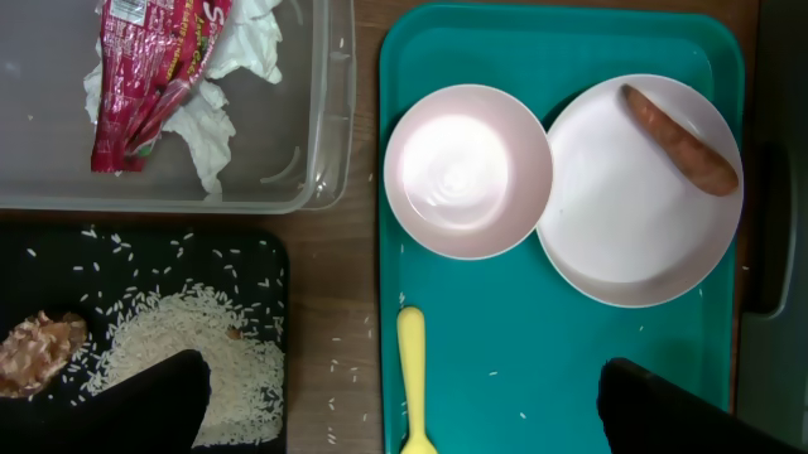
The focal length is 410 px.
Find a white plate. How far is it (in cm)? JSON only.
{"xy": [639, 215], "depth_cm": 34.7}
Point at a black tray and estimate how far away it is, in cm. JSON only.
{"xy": [265, 254], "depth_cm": 31.2}
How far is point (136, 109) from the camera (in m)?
0.247
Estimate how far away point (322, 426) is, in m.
0.331
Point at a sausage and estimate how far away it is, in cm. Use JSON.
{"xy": [683, 143], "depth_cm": 32.2}
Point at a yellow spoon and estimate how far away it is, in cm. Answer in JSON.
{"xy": [412, 377], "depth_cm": 32.4}
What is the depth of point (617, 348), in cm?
35.5
